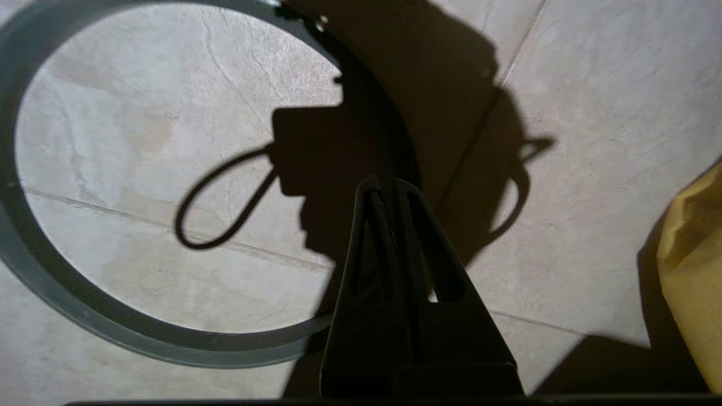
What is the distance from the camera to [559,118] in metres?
0.221

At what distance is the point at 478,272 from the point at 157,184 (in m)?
0.227

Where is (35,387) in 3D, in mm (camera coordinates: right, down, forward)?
(-269, 149, 299)

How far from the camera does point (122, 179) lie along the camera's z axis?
220mm

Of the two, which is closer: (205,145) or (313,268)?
(205,145)

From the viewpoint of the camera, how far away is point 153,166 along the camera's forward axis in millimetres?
218

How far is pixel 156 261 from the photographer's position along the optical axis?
0.250 metres

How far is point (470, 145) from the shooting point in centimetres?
22.5

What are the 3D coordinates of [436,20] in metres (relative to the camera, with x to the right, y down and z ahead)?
(0.039, -0.098, 0.191)

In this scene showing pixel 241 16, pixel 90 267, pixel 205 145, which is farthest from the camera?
pixel 90 267

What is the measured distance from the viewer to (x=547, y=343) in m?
0.313

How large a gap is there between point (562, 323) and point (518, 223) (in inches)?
4.51

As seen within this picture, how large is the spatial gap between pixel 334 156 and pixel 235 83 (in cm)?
6.8

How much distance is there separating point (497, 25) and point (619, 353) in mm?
307

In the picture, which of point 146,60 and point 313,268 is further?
point 313,268

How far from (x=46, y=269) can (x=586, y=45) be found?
1.186 ft

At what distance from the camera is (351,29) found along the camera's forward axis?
19.1 cm

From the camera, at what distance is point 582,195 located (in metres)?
0.247

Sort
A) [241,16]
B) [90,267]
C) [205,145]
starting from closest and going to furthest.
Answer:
[241,16] → [205,145] → [90,267]

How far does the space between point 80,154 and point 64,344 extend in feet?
0.545

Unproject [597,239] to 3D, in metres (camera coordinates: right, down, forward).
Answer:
(0.171, 0.025, 0.265)

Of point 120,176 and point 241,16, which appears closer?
point 241,16

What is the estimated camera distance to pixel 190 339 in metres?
0.276
